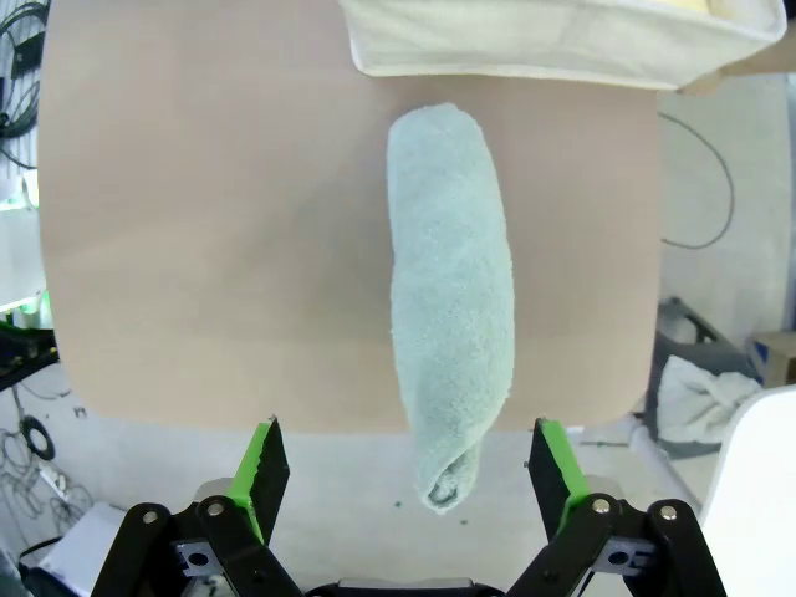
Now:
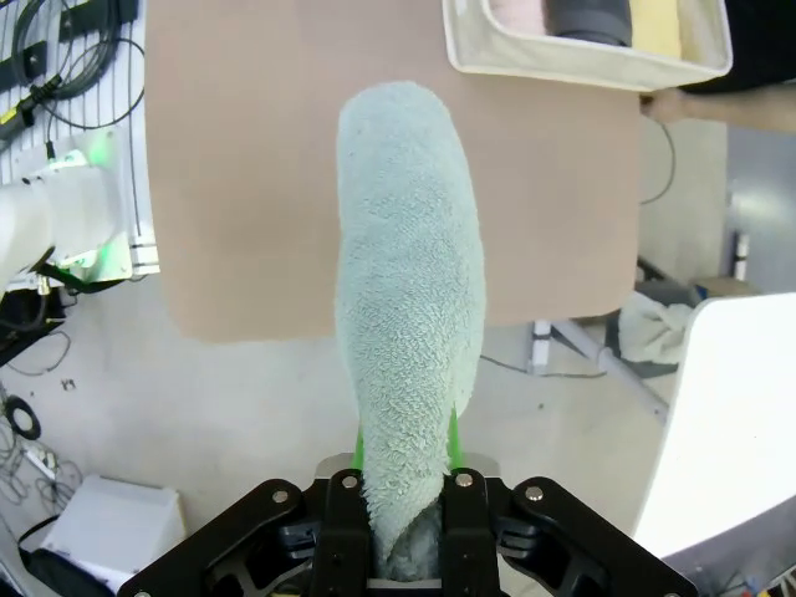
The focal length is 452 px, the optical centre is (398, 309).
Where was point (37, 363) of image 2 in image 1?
[51, 388]
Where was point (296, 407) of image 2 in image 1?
[302, 460]
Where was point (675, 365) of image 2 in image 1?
[723, 443]
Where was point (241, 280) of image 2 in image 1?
[125, 353]
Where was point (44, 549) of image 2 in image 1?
[40, 568]
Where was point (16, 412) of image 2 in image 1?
[32, 432]
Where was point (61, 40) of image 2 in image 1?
[13, 76]
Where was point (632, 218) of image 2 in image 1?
[649, 284]
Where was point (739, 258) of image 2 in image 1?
out of view
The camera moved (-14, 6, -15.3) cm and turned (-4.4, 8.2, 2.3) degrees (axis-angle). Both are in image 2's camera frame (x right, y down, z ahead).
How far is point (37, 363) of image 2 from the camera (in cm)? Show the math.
In image 1: (51, 388)
Lens distortion: too large to triangulate
Estimated depth ≈ 141.1 cm
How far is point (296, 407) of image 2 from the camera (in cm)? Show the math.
In image 1: (302, 460)
Lens distortion: too large to triangulate
Estimated depth ≈ 155.1 cm
